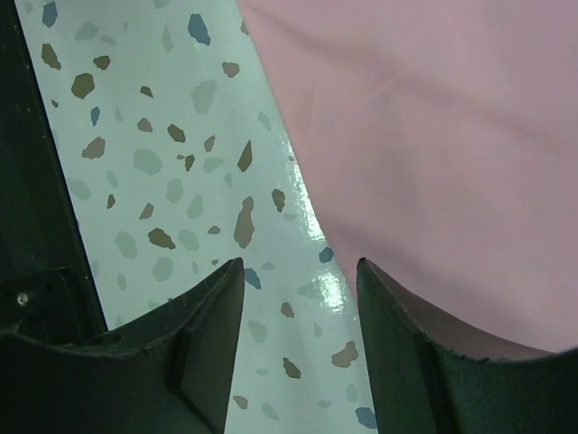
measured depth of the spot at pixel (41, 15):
25.4 centimetres.
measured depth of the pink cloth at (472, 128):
18.9 centimetres.
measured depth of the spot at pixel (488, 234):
19.4 centimetres.
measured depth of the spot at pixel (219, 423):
10.6 centimetres.
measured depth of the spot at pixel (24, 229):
27.9 centimetres.
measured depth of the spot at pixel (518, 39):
17.8 centimetres.
